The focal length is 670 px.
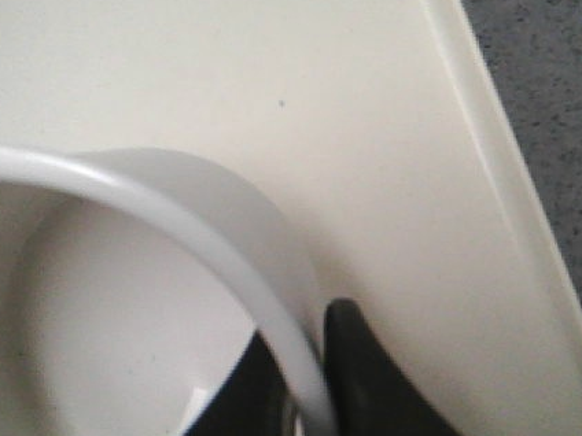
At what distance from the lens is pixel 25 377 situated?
169 millimetres

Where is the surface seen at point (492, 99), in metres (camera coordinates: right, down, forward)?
(0.068, -0.040, 0.226)

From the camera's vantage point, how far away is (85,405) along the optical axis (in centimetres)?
17.3

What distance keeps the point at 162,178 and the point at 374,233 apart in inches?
3.15

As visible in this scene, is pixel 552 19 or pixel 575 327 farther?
pixel 552 19

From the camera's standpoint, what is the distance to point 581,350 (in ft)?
0.733

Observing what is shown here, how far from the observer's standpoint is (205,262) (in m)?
0.088

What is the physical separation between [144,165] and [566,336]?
14.8 cm

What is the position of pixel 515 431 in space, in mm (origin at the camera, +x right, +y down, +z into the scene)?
(73, 69, 226)

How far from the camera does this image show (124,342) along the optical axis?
0.174m

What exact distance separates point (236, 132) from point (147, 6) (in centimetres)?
5.4

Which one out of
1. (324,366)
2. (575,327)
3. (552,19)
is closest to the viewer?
(324,366)

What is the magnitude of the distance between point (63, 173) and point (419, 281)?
162 millimetres

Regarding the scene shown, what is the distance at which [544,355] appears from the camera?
23.0 cm

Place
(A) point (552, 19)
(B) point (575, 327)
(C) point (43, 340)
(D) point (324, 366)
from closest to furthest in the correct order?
(D) point (324, 366) < (C) point (43, 340) < (B) point (575, 327) < (A) point (552, 19)

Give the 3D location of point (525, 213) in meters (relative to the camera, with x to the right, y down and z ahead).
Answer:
(0.080, -0.002, 0.231)

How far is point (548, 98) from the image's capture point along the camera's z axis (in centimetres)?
24.3

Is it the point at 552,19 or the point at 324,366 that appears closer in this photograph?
the point at 324,366

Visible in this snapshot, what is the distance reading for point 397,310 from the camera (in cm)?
22.8

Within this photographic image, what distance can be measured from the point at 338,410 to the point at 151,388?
0.096m

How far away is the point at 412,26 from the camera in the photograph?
23.9 centimetres

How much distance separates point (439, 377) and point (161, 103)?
131 millimetres
